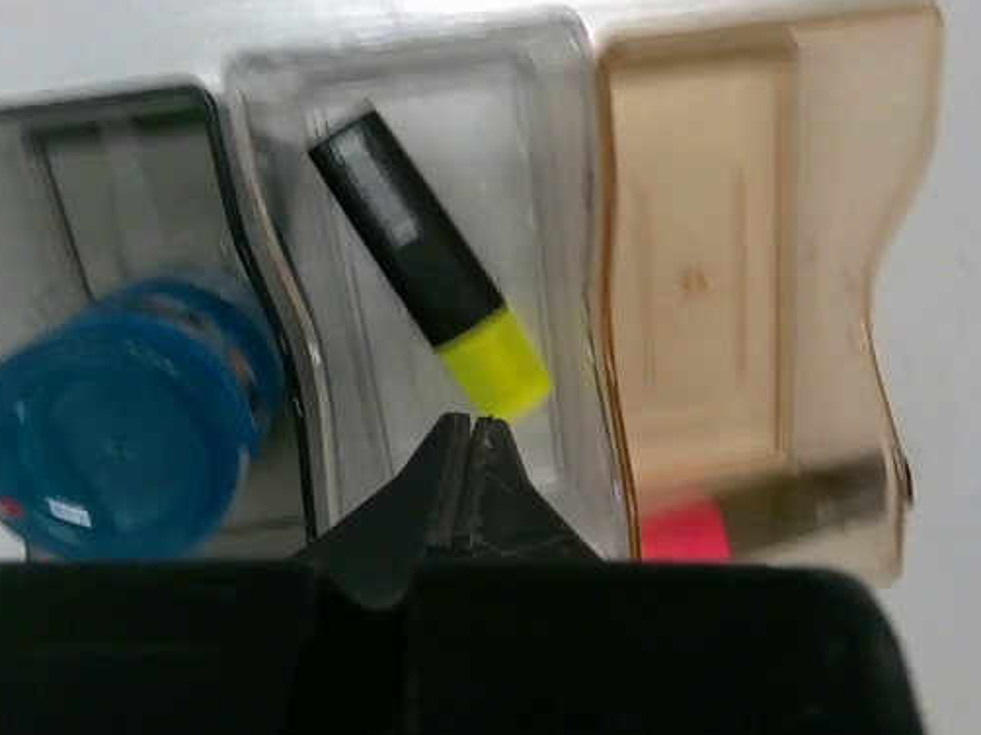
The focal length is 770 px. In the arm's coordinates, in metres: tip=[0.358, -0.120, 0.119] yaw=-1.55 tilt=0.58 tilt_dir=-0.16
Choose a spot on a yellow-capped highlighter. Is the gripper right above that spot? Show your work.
Yellow-capped highlighter: pixel (435, 289)
Where the gripper would land: (452, 311)
Error right in the picture ≈ -0.005 m
Error up in the picture ≈ 0.007 m
Picture right, in the arm's axes = (cos(yaw), sin(yaw)) = (cos(-1.55), sin(-1.55)) = (0.021, -1.000)
Picture up, in the arm's axes = (-sin(yaw), cos(yaw)) = (1.000, 0.021)
Move = error right * picture right + error up * picture up = -0.005 * (0.021, -1.000) + 0.007 * (1.000, 0.021) = (0.007, 0.005) m
New position = tip + move = (0.358, -0.120) + (0.007, 0.005) = (0.365, -0.115) m
Distance to move = sqrt(0.007^2 + 0.005^2) = 0.009 m
Lined up (within 0.02 m)? 0.009 < 0.02, so yes
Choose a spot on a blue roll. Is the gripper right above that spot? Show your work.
Blue roll: pixel (117, 422)
Where the gripper would land: (452, 311)
Error right in the picture ≈ -0.082 m
Error up in the picture ≈ -0.011 m
Picture right, in the arm's axes = (cos(yaw), sin(yaw)) = (cos(-1.55), sin(-1.55)) = (0.021, -1.000)
Picture up, in the arm's axes = (-sin(yaw), cos(yaw)) = (1.000, 0.021)
Move = error right * picture right + error up * picture up = -0.082 * (0.021, -1.000) + (-0.011) * (1.000, 0.021) = (-0.013, 0.082) m
New position = tip + move = (0.358, -0.120) + (-0.013, 0.082) = (0.345, -0.038) m
Distance to move = sqrt((-0.013)^2 + 0.082^2) = 0.083 m
Lined up (within 0.02 m)? 0.083 >= 0.02, so no
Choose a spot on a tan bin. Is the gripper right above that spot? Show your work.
Tan bin: pixel (751, 242)
Where the gripper would land: (452, 311)
Error right in the picture ≈ 0.100 m
Error up in the picture ≈ 0.017 m
Picture right, in the arm's axes = (cos(yaw), sin(yaw)) = (cos(-1.55), sin(-1.55)) = (0.021, -1.000)
Picture up, in the arm's axes = (-sin(yaw), cos(yaw)) = (1.000, 0.021)
Move = error right * picture right + error up * picture up = 0.100 * (0.021, -1.000) + 0.017 * (1.000, 0.021) = (0.019, -0.100) m
New position = tip + move = (0.358, -0.120) + (0.019, -0.100) = (0.377, -0.220) m
Distance to move = sqrt(0.019^2 + (-0.100)^2) = 0.102 m
Lined up (within 0.02 m)? 0.102 >= 0.02, so no
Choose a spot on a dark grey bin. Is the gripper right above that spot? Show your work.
Dark grey bin: pixel (2, 193)
Where the gripper would land: (452, 311)
Error right in the picture ≈ -0.133 m
Error up in the picture ≈ 0.036 m
Picture right, in the arm's axes = (cos(yaw), sin(yaw)) = (cos(-1.55), sin(-1.55)) = (0.021, -1.000)
Picture up, in the arm's axes = (-sin(yaw), cos(yaw)) = (1.000, 0.021)
Move = error right * picture right + error up * picture up = -0.133 * (0.021, -1.000) + 0.036 * (1.000, 0.021) = (0.033, 0.134) m
New position = tip + move = (0.358, -0.120) + (0.033, 0.134) = (0.391, 0.014) m
Distance to move = sqrt(0.033^2 + 0.134^2) = 0.138 m
Lined up (within 0.02 m)? 0.138 >= 0.02, so no
